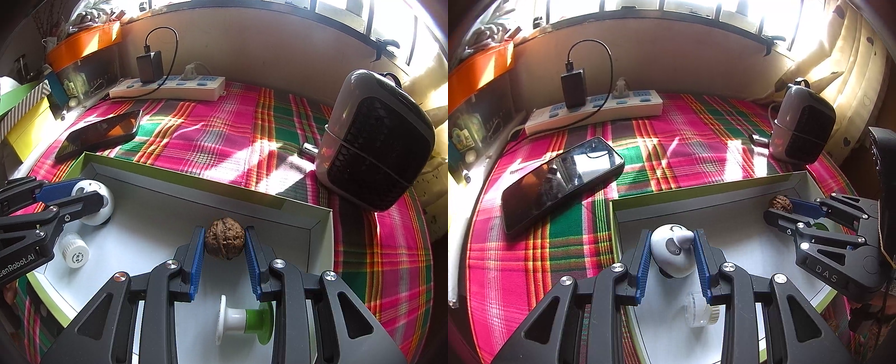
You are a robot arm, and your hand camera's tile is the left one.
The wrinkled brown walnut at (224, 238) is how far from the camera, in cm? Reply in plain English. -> Looks like 10.5 centimetres.
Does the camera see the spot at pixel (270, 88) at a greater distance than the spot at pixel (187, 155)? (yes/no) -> yes
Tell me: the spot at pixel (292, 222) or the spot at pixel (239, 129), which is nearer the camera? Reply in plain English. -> Closer: the spot at pixel (292, 222)
